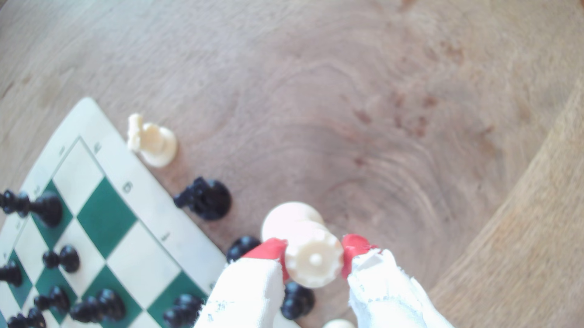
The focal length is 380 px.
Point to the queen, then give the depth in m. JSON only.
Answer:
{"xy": [314, 259], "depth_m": 0.108}

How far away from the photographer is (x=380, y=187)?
0.628ft

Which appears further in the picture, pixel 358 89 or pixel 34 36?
pixel 34 36

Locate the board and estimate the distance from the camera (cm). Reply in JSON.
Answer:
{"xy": [152, 220], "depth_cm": 19.1}

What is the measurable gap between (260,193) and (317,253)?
0.090 metres

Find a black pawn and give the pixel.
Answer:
(242, 247)

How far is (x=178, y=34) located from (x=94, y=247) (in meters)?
0.144

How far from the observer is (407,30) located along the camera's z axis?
20.9 cm

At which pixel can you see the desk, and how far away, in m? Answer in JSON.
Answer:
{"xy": [379, 110], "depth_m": 0.199}

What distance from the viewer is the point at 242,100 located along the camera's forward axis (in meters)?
0.203

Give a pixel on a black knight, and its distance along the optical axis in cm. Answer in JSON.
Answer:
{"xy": [205, 198], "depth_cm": 17.1}

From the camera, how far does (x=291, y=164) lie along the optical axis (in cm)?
19.5

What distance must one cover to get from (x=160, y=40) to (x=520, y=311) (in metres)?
0.283

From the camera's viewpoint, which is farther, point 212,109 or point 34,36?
point 34,36

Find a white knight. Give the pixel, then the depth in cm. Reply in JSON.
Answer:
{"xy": [152, 140], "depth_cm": 17.7}

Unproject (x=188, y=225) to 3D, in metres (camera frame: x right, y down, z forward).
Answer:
(-0.063, 0.029, 0.190)

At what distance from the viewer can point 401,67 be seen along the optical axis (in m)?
0.204

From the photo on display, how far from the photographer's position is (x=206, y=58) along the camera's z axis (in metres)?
0.209

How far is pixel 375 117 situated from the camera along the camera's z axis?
198 mm

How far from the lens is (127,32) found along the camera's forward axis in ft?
0.708

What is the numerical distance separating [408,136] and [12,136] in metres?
0.296

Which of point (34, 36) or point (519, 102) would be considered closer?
point (519, 102)

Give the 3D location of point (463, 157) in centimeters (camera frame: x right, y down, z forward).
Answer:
(8.7, -0.8, 19.3)
